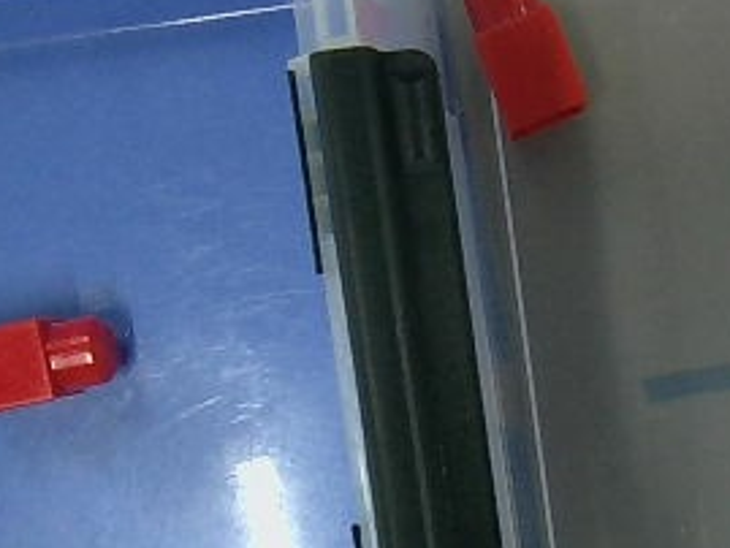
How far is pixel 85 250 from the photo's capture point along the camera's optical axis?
513 millimetres

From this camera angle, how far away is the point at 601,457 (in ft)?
1.58

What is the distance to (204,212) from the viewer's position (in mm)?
507

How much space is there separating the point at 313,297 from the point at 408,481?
187 mm

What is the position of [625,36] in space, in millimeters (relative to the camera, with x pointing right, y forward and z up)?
(100, 486, 91)

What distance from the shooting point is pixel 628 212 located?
1.588 ft

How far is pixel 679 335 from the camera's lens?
48.0 centimetres

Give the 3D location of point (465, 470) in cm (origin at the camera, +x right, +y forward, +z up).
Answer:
(2.6, 32.6, -5.2)

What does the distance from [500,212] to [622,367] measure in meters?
0.08

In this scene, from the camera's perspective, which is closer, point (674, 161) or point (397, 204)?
point (397, 204)

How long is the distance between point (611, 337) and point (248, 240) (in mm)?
147

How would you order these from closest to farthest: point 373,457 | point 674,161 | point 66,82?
point 373,457 → point 674,161 → point 66,82

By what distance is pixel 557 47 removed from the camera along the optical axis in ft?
1.50

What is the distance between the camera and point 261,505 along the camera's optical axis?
501 millimetres

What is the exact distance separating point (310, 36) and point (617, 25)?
19.0 cm

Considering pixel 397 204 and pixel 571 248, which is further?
pixel 571 248

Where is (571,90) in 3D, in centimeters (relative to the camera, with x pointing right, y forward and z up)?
(7.5, 45.6, 6.6)

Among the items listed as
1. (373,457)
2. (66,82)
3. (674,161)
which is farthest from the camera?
(66,82)

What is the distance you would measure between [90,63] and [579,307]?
0.695ft

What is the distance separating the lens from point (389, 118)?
329 millimetres

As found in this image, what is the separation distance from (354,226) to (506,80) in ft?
0.51

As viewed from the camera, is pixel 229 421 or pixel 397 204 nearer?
pixel 397 204

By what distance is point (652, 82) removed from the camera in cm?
48.4
